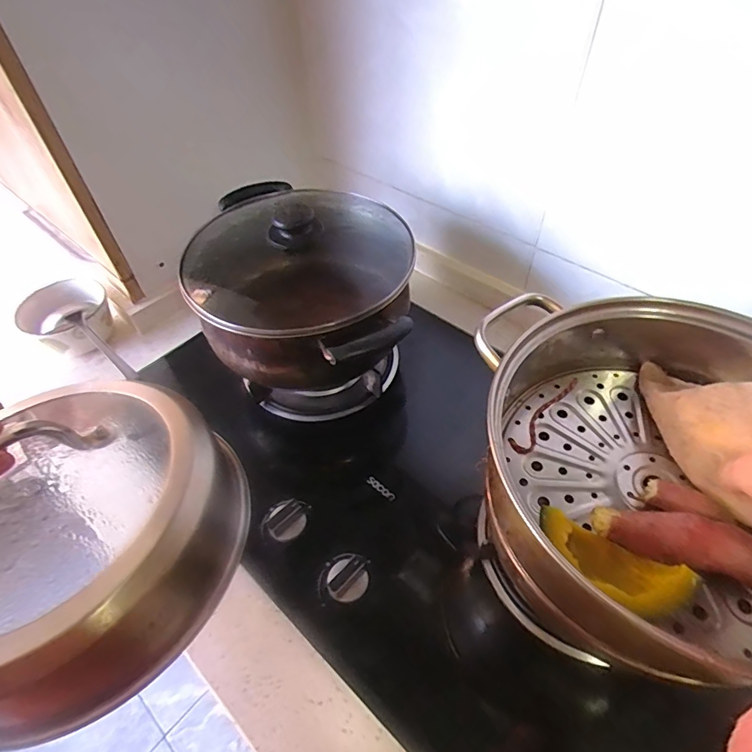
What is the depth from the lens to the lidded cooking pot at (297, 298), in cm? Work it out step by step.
Edge pixels: (179, 286), (409, 286)
Physical size parallel to the image plane ~ 26.0 cm
Size in the image = 409 - 179 = 230 px
Focal length ~ 460 px
Distance = focal length * physical size / size in the image = 460 * 26.0 / 230 = 52.0 cm
